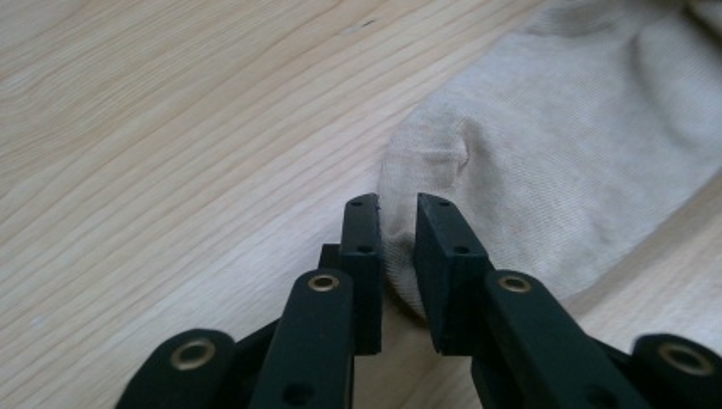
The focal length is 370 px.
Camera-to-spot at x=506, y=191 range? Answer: About 101 mm.
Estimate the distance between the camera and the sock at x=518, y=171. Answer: About 103 mm.
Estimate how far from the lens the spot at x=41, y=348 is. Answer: About 113 mm.
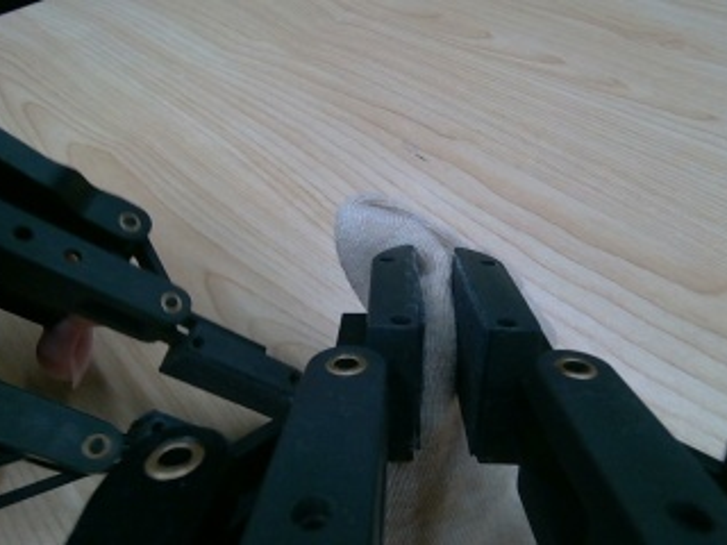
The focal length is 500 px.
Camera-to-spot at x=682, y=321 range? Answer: About 161 mm.
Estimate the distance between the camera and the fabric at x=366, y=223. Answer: About 109 mm.
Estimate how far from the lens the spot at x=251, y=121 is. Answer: About 259 mm.
